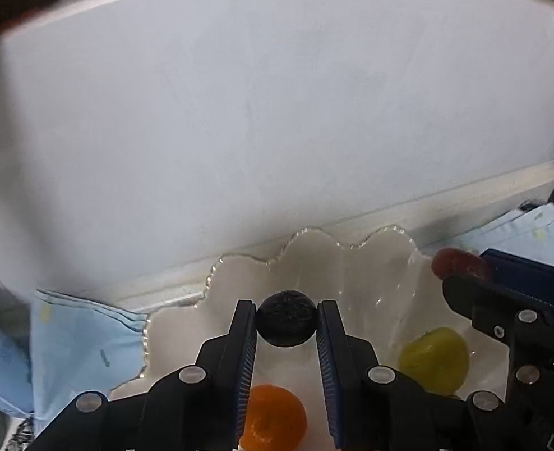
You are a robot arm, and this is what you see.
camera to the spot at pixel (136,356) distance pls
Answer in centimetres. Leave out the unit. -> 24.0
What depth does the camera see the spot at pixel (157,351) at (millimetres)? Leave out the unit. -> 194
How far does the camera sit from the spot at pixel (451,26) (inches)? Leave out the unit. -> 7.2
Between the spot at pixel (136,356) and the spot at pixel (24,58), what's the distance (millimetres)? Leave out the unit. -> 219
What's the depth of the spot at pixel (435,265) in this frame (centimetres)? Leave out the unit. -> 14.3
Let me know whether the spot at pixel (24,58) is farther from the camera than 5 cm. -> yes
